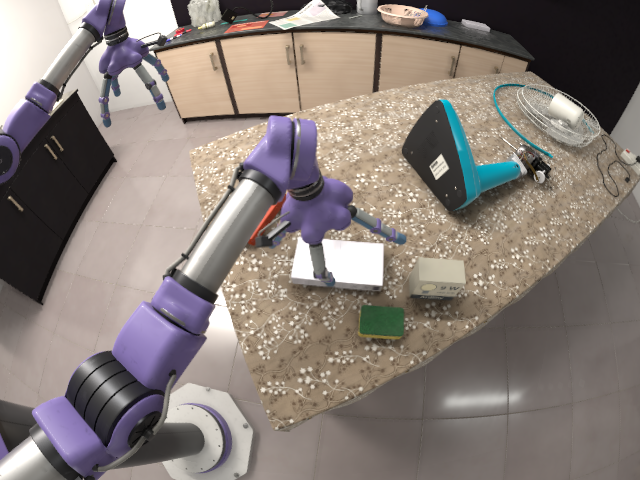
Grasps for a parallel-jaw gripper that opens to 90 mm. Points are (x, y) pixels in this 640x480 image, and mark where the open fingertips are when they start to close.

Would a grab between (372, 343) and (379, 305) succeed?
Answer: Yes

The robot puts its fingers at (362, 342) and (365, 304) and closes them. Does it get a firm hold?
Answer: Yes

